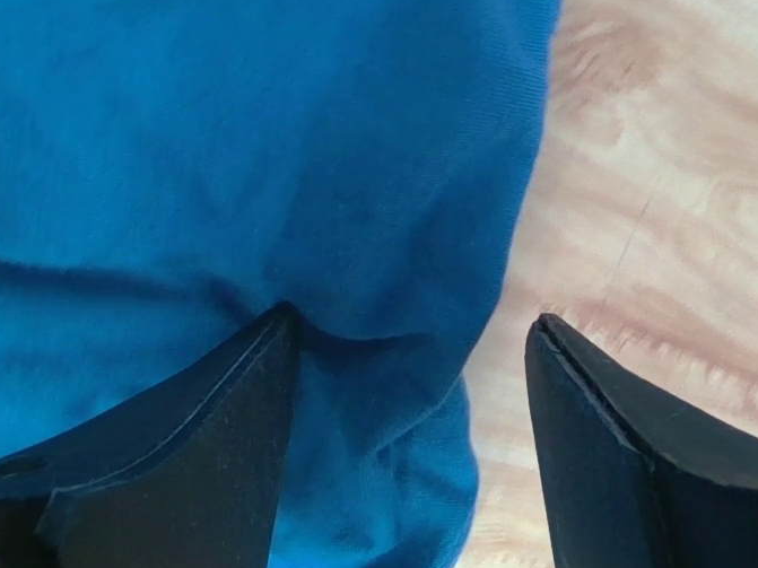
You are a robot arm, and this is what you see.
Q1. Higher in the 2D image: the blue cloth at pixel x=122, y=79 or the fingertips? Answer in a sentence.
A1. In the 2D image, the blue cloth at pixel x=122, y=79 appears higher than the fingertips.

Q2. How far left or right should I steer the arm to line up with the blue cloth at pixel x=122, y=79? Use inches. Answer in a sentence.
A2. Measured sideways from the fingers, the position of the blue cloth at pixel x=122, y=79 is 2 in left.

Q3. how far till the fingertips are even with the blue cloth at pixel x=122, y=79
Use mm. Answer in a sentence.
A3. Depth-wise, along the approach, the blue cloth at pixel x=122, y=79 lies in front of the fingers by 24 mm.

